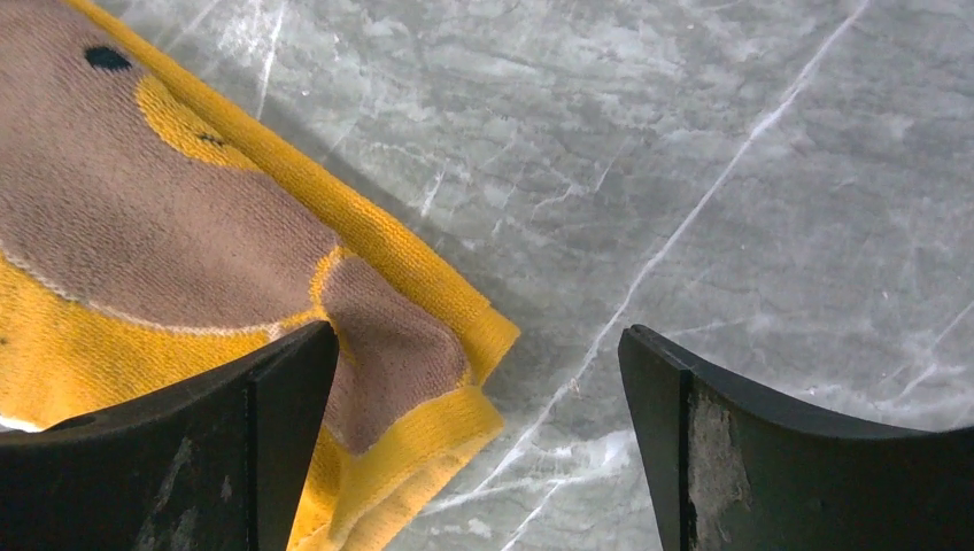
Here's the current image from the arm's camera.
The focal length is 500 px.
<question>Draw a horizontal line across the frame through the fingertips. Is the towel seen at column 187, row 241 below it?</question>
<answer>no</answer>
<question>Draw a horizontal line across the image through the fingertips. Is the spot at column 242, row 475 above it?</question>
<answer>no</answer>
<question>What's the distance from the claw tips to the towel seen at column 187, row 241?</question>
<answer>92 millimeters</answer>
